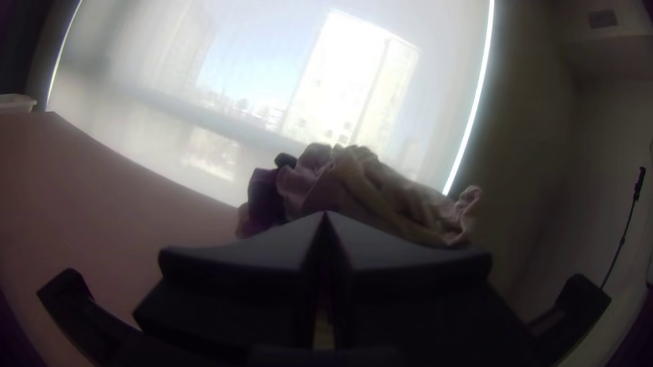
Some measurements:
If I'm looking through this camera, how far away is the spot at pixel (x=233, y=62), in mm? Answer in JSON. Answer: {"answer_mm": 623}
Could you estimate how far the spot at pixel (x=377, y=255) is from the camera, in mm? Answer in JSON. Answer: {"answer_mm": 46}
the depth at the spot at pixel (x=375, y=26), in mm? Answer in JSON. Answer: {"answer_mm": 656}
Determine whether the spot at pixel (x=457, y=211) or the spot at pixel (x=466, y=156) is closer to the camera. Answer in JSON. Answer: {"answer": "spot at pixel (x=457, y=211)"}
